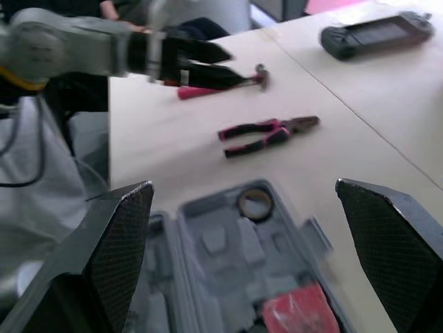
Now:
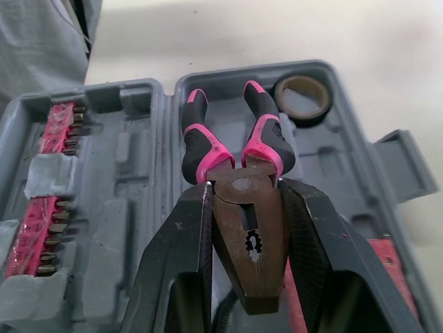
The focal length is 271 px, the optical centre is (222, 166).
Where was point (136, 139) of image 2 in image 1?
[158, 252]
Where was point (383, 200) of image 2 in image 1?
[311, 260]
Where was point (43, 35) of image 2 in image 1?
[45, 166]
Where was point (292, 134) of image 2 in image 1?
[253, 229]
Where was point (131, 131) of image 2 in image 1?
[154, 247]
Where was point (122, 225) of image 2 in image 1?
[163, 312]
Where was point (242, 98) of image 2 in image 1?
[218, 211]
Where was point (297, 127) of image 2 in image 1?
[255, 224]
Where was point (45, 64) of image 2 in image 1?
[46, 189]
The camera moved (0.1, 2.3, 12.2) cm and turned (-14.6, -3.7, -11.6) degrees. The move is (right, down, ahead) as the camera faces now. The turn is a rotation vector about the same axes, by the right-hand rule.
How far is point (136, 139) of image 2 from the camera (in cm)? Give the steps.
Same point in image 1: (158, 252)
Lens distortion: small
Corrected for the turn = (158, 252) rotated by (14.6, 3.7, 11.6) degrees = (170, 168)
Shift in x = 170 − 136 = 34 px
Pixels from centre = 170 − 222 = -52 px
Depth = (focal length × move right − pixels from centre × move ahead) ÷ shift = (271 × 0.1 − (-52) × 12.2) ÷ 34 = (27.1 − (-634.4)) ÷ 34 = 661.5 ÷ 34 = 19.5 cm
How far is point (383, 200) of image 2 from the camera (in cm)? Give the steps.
Same point in image 1: (311, 260)
Lens distortion: small
Corrected for the turn = (311, 260) rotated by (14.6, 3.7, 11.6) degrees = (311, 206)
Shift in x = 311 − 383 = -72 px
Pixels from centre = 311 − 222 = 89 px
Depth = (focal length × move right − pixels from centre × move ahead) ÷ shift = (271 × 0.1 − 89 × 12.2) ÷ (-72) = (27.1 − 1085.8) ÷ (-72) = -1058.7 ÷ (-72) = 14.7 cm
